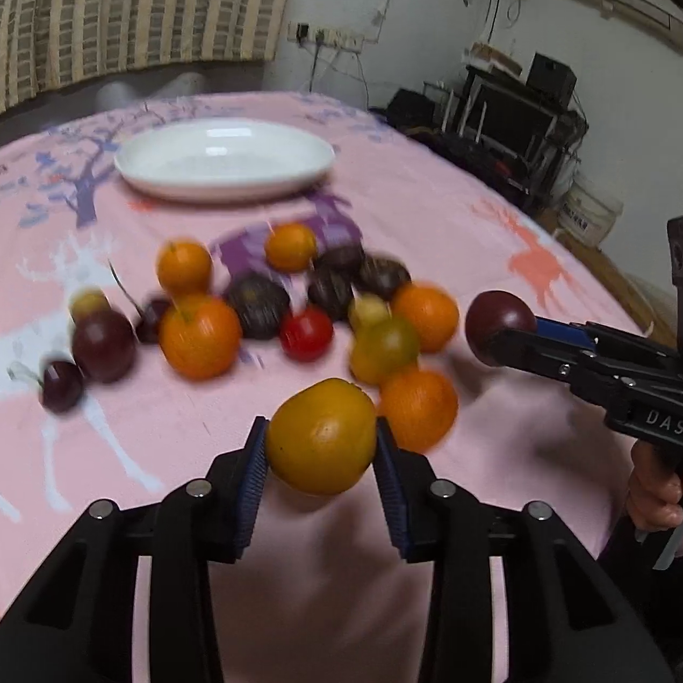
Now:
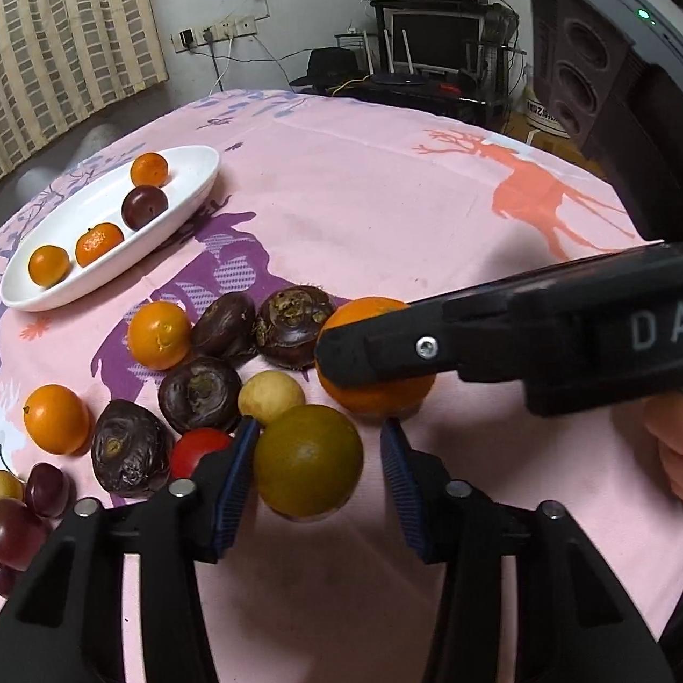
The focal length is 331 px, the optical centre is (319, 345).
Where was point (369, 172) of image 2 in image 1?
[433, 210]
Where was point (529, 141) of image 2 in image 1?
[554, 235]
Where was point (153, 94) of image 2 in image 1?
[253, 67]
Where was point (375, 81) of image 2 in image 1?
[442, 137]
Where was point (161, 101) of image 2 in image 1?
[256, 76]
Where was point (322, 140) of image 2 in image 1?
[402, 173]
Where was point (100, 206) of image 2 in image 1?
[211, 142]
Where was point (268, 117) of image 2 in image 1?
[361, 136]
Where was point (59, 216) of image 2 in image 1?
[172, 133]
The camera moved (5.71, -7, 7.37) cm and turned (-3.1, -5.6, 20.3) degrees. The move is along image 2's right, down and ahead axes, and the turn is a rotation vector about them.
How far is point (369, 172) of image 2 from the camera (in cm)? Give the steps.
Match in image 1: (433, 210)
Lens distortion: too large to triangulate
Estimated depth: about 25.4 cm
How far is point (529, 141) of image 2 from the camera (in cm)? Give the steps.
Match in image 1: (554, 235)
Lens distortion: too large to triangulate
Estimated depth: about 79.2 cm
